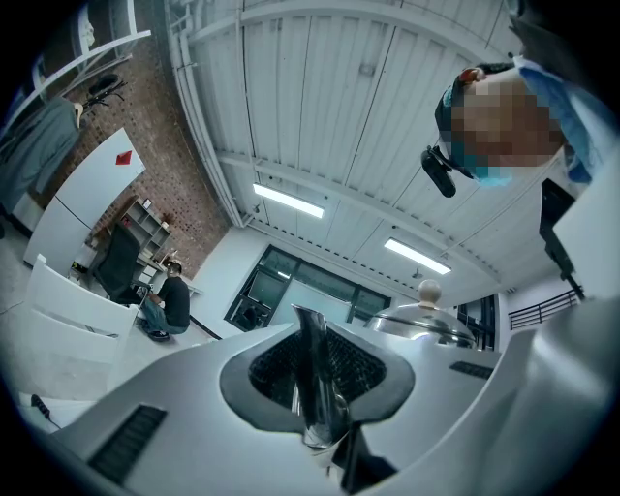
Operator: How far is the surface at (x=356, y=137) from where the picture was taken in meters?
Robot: 2.56 meters
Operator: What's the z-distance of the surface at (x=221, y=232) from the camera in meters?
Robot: 6.33 meters
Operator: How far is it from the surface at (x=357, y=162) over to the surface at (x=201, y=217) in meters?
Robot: 5.81 meters
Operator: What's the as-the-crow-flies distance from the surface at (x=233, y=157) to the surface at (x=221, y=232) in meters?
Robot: 3.80 meters
